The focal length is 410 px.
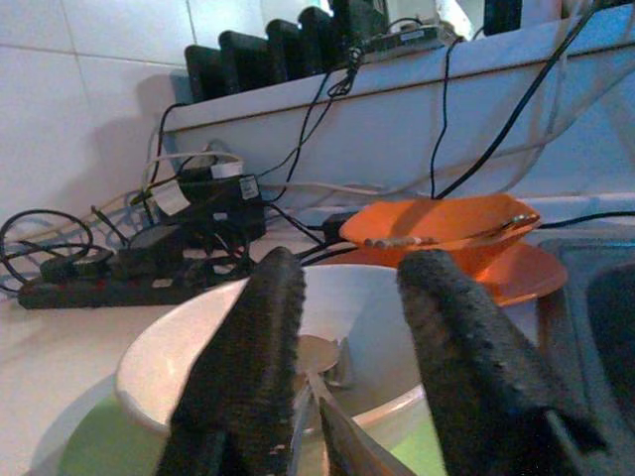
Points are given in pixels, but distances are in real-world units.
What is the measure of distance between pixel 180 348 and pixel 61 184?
518 millimetres

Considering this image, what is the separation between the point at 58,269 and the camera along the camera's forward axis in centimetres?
48.5

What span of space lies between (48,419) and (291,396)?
11.59 inches

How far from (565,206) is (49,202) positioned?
2.332 feet

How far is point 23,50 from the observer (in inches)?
22.27

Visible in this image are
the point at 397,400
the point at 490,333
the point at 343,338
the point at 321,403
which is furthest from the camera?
the point at 343,338

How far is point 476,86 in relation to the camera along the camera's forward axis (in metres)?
0.478

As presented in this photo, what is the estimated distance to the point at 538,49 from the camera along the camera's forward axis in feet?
1.413

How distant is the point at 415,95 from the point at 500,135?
0.475ft

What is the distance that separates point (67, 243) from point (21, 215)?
0.254ft

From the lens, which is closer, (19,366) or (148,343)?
(148,343)

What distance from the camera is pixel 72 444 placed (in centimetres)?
21.4

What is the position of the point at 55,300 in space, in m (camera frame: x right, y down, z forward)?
(-0.315, 0.076, 0.474)

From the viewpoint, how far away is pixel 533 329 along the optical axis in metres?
0.292

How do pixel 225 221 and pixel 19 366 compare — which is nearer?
pixel 19 366

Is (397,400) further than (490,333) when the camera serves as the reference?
Yes

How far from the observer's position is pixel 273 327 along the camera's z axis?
2.70 inches

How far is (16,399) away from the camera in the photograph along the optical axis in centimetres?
30.3

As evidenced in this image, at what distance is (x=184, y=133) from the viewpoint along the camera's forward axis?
0.754 m

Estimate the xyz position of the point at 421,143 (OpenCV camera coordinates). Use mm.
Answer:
(136, -125, 530)

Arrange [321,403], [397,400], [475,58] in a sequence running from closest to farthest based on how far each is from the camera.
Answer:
[321,403]
[397,400]
[475,58]

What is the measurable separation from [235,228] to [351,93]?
0.846 ft

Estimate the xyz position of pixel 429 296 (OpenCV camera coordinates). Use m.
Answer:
(0.022, 0.012, 0.079)
